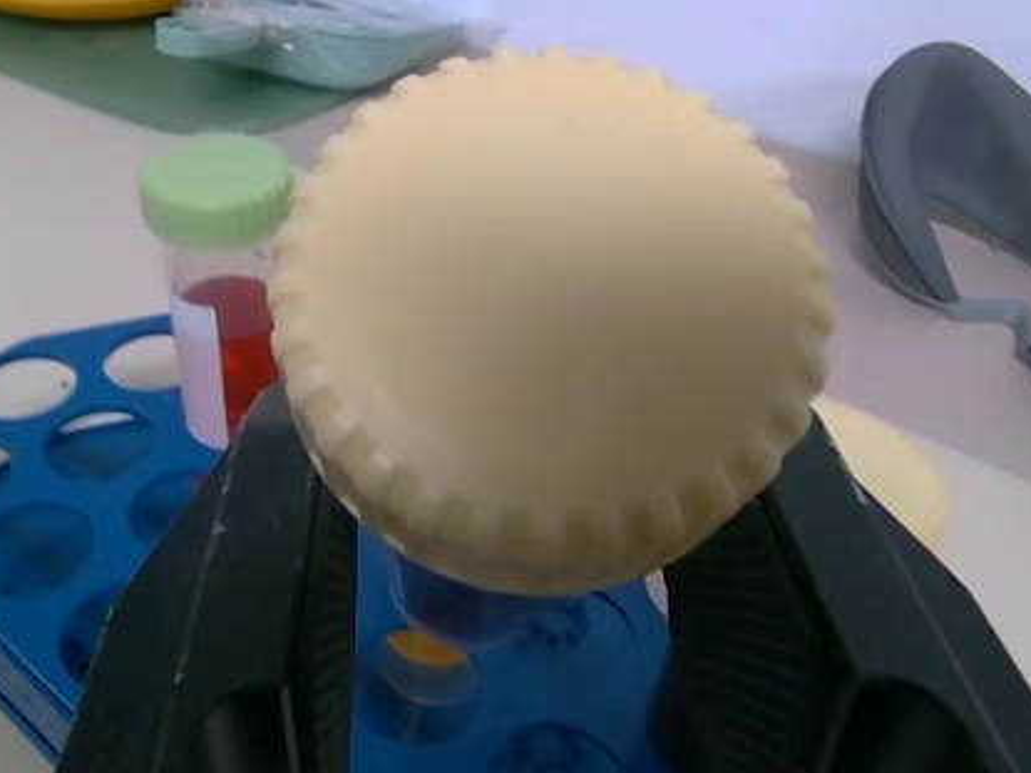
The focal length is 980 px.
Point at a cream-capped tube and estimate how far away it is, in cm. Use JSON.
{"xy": [552, 316], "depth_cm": 6.3}
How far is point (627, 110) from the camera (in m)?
0.070
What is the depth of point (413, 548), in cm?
6.2
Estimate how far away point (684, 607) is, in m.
0.081
